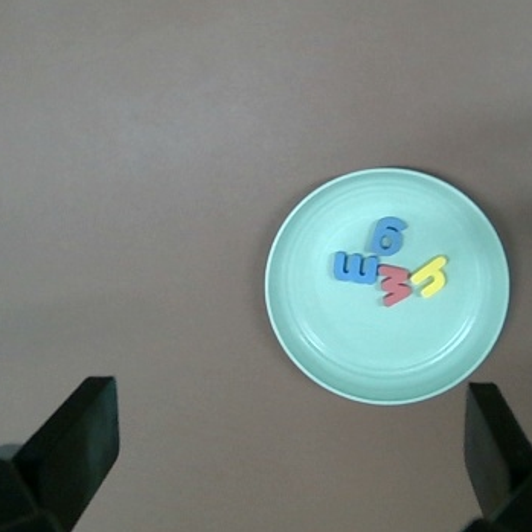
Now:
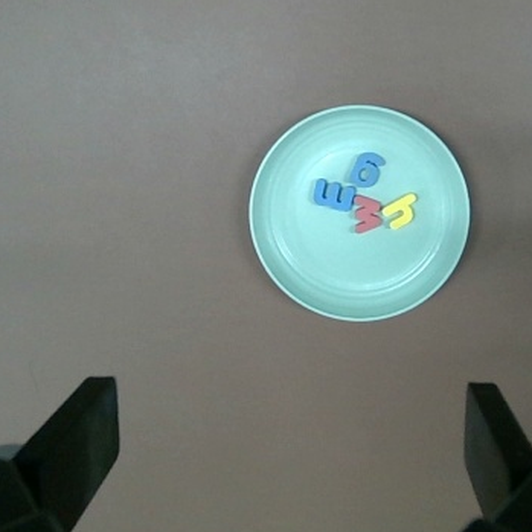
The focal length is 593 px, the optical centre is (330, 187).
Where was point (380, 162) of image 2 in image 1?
[401, 226]
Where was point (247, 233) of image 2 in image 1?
[266, 320]
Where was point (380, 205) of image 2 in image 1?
[407, 272]
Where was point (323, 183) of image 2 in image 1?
[343, 256]
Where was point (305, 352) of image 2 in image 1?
[345, 442]
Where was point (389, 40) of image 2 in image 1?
[394, 93]
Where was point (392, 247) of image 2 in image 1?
[427, 317]
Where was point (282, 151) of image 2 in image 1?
[293, 228]
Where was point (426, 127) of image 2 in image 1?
[446, 181]
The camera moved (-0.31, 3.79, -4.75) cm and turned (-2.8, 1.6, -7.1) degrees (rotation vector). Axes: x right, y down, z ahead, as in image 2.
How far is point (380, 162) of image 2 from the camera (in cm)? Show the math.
Match in image 1: (401, 226)
Lens distortion: small
Corrected for the turn = (401, 226) rotated by (2.8, -1.6, 7.1) degrees = (381, 204)
Parallax in y = 204 − 162 = 42 px
Pixels from centre = 204 − 187 = 17 px
Depth = (focal length × move down − pixels from centre × move ahead) ÷ parallax = (593 × 3.79 − 17 × (-4.75)) ÷ 42 = (2247.47 − (-80.75)) ÷ 42 = 2328.22 ÷ 42 = 55.4 cm
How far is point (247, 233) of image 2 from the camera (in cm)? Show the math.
Match in image 1: (266, 320)
Lens distortion: small
Corrected for the turn = (266, 320) rotated by (2.8, -1.6, 7.1) degrees = (236, 281)
Parallax in y = 281 − 233 = 48 px
Pixels from centre = 281 − 187 = 94 px
Depth = (focal length × move down − pixels from centre × move ahead) ÷ parallax = (593 × 3.79 − 94 × (-4.75)) ÷ 48 = (2247.47 − (-446.5)) ÷ 48 = 2693.97 ÷ 48 = 56.1 cm
